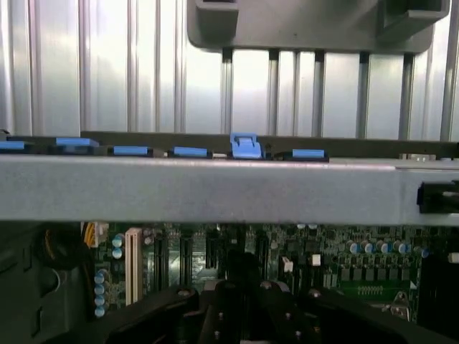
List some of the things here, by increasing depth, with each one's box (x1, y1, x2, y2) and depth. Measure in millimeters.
1. silver metal bar: [0, 155, 459, 226], 77 mm
2. blue plastic clip: [292, 149, 325, 158], 99 mm
3. blue plastic clip: [230, 133, 262, 159], 108 mm
4. black cable bundle: [34, 224, 95, 319], 169 mm
5. black plastic bracket: [195, 0, 239, 42], 207 mm
6. black plastic bracket: [377, 0, 450, 43], 208 mm
7. gray plastic part: [187, 0, 450, 53], 236 mm
8. green circuit board: [94, 224, 450, 321], 239 mm
9. silver metal bar: [232, 50, 270, 135], 243 mm
10. silver metal bar: [274, 51, 297, 136], 245 mm
11. silver metal bar: [323, 53, 359, 138], 245 mm

